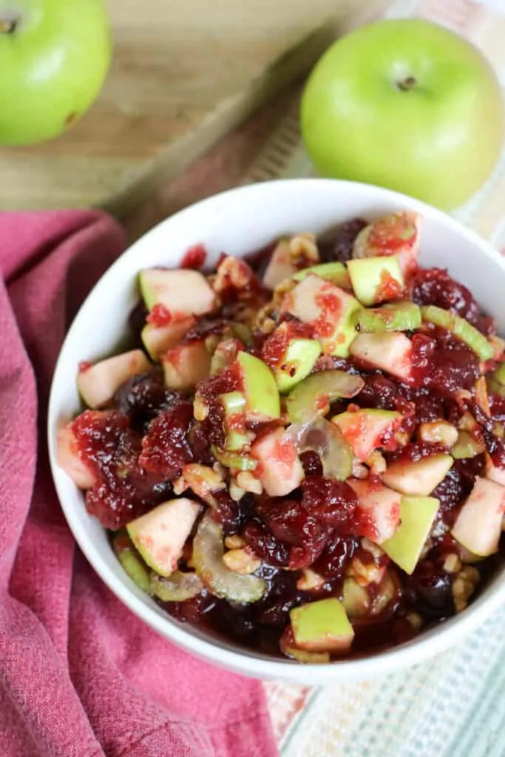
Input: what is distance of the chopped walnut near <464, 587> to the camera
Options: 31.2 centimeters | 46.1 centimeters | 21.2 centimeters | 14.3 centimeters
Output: 46.1 centimeters
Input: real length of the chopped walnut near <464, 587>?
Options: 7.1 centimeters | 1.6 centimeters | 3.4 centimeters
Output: 1.6 centimeters
